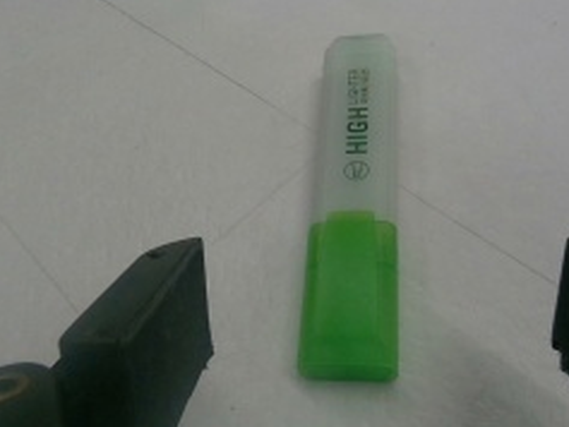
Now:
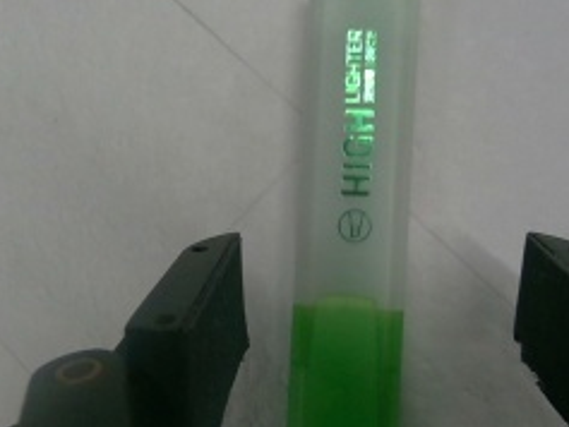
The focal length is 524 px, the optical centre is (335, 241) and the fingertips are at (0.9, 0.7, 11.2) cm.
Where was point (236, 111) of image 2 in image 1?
[269, 134]
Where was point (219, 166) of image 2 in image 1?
[256, 165]
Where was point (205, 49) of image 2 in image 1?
[250, 103]
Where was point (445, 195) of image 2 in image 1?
[426, 174]
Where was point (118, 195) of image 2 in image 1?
[177, 186]
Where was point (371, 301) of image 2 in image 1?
[369, 214]
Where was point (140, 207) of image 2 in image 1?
[193, 193]
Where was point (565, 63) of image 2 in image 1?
[502, 98]
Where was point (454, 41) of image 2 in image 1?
[424, 92]
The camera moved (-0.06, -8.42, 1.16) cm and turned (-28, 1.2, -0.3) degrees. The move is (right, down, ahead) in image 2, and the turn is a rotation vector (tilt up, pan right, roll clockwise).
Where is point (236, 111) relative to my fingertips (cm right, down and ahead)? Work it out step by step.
Same point in image 1: (269, 134)
Lens distortion: small
Without the rotation = (269, 134) rotated by (28, -1.2, 0.3) degrees = (240, -193)
Shift in y = -193 − 111 = -304 px
Pixels from centre = -193 − 241 = -434 px
Depth = (focal length × move down − pixels from centre × move ahead) / shift = (524 × (-8.42) − (-434) × 1.16) / (-304) = (-4412.08 − (-503.44)) / (-304) = -3908.64 / (-304) = 12.9 cm
Right of the camera = (x − centre x) × depth / focal length = (236 − 335) × 12.9 / 524 = -2.4 cm
Down from the camera = (y − centre y) × depth / focal length = (111 − 241) × 12.9 / 524 = -3.2 cm
From the fingertips = (right, down, depth) − fingertips = (-2.4, -3.2, 12.9) − (0.9, 0.7, 11.2) = (-3.3, -3.9, 1.7) cm
Between the fingers? no
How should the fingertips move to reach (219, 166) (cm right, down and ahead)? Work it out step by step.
Same point in image 1: (256, 165)
Lens distortion: small
Without the rotation = (256, 165) rotated by (28, -1.2, 0.3) degrees = (226, -145)
Shift in y = -145 − 166 = -311 px
Pixels from centre = -145 − 241 = -386 px
Depth = (focal length × move down − pixels from centre × move ahead) / shift = (524 × (-8.42) − (-386) × 1.16) / (-311) = (-4412.08 − (-447.76)) / (-311) = -3964.32 / (-311) = 12.7 cm
Right of the camera = (x − centre x) × depth / focal length = (219 − 335) × 12.7 / 524 = -2.8 cm
Down from the camera = (y − centre y) × depth / focal length = (166 − 241) × 12.7 / 524 = -1.8 cm
From the fingertips = (right, down, depth) − fingertips = (-2.8, -1.8, 12.7) − (0.9, 0.7, 11.2) = (-3.7, -2.5, 1.5) cm
Between the fingers? no
